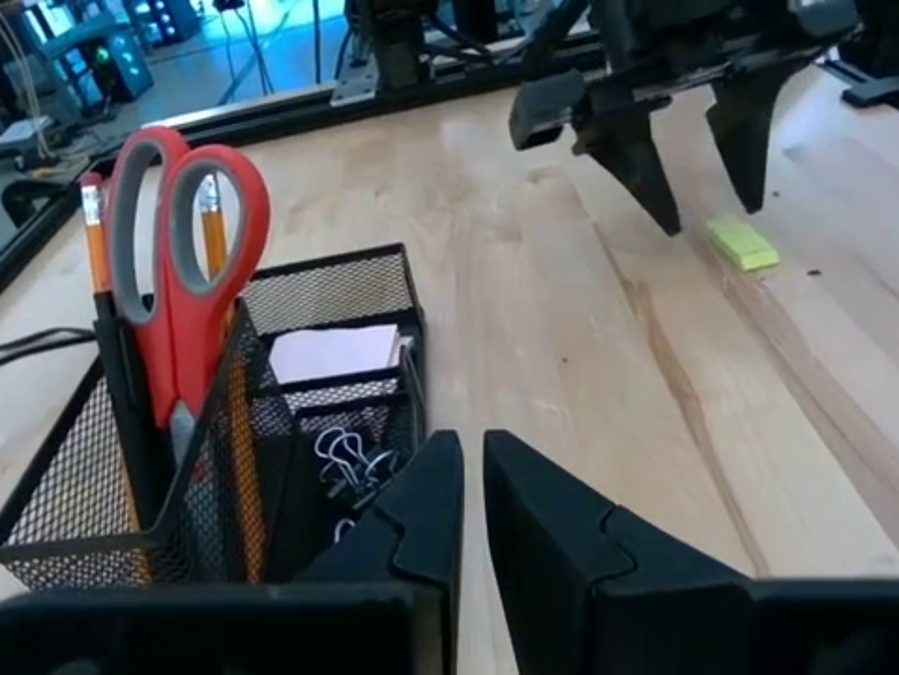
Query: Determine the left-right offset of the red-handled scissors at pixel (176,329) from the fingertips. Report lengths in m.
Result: left 0.085 m
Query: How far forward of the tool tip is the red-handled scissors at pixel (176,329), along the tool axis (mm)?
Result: 88 mm
